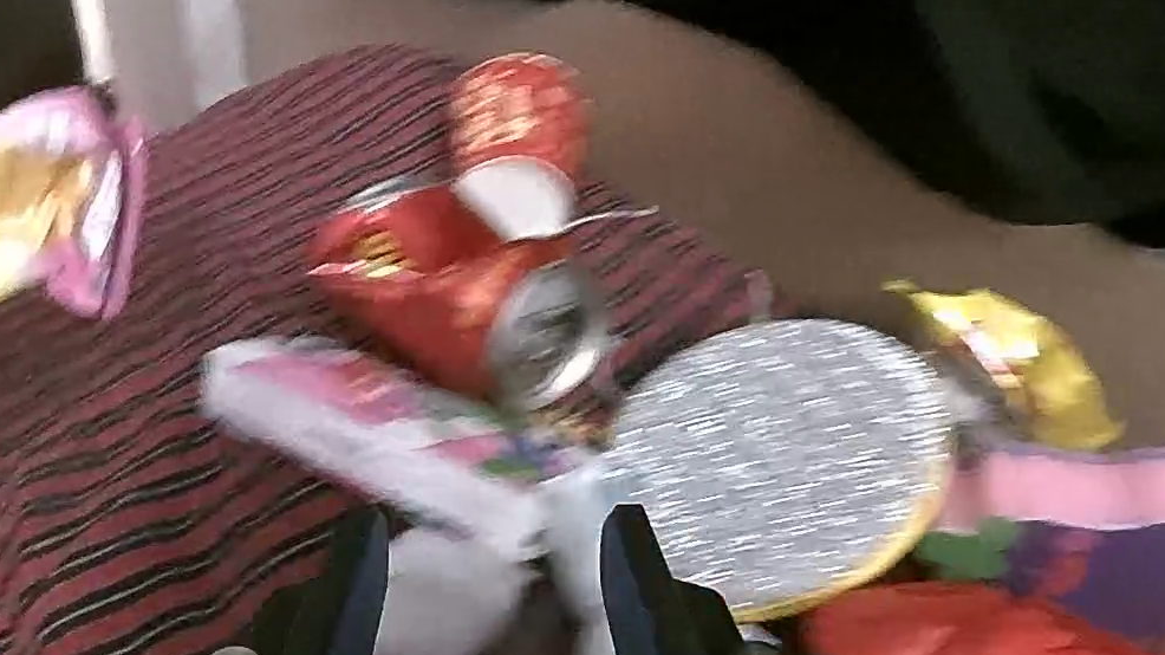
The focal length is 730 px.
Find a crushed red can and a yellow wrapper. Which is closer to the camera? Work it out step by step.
Crushed red can: at (495, 318), depth ≈ 21.6 cm
Yellow wrapper: at (1053, 393), depth ≈ 18.2 cm
Compare the depths: 18.2 < 21.6
Answer: yellow wrapper
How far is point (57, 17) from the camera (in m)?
1.647
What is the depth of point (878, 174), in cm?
25.0
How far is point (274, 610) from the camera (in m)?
0.089
